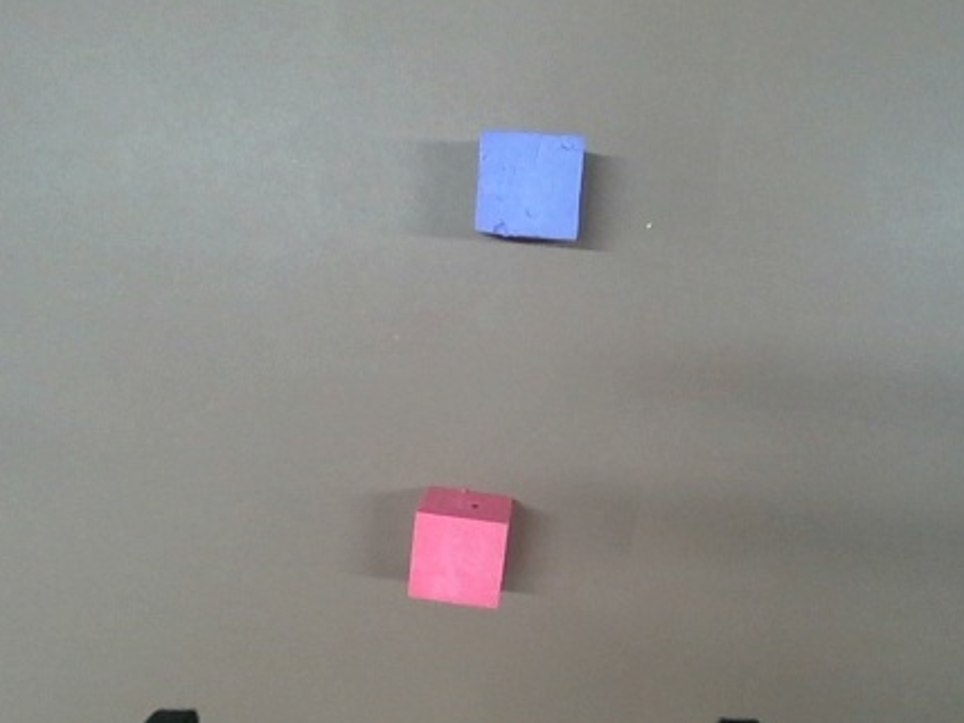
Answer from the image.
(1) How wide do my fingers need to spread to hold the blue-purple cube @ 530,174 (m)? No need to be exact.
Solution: 0.06
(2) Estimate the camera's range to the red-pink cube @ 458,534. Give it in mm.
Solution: 562
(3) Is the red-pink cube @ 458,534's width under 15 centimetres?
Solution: Yep
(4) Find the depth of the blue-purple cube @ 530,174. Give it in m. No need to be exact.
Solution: 0.51
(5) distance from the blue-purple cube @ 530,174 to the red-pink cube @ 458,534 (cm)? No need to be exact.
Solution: 23
